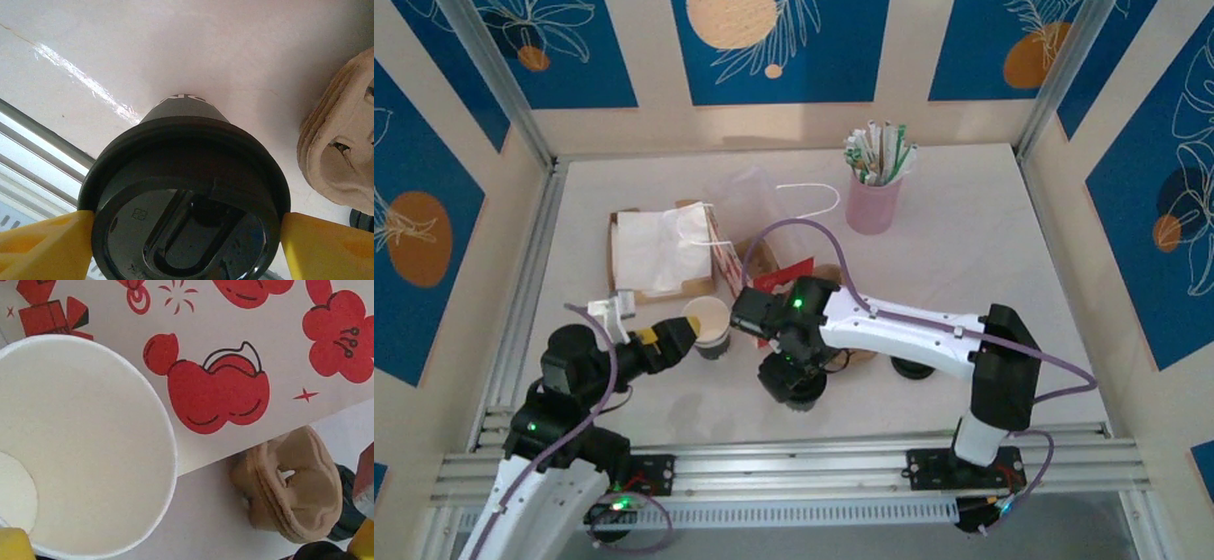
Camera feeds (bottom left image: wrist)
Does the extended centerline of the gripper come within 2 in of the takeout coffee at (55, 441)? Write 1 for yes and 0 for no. 0
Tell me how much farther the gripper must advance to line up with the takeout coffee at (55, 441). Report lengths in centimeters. 12.2 cm forward.
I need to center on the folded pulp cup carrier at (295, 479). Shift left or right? Confirmed: right.
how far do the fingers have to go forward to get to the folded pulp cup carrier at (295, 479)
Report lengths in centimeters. The folded pulp cup carrier at (295, 479) is 28.4 cm ahead.
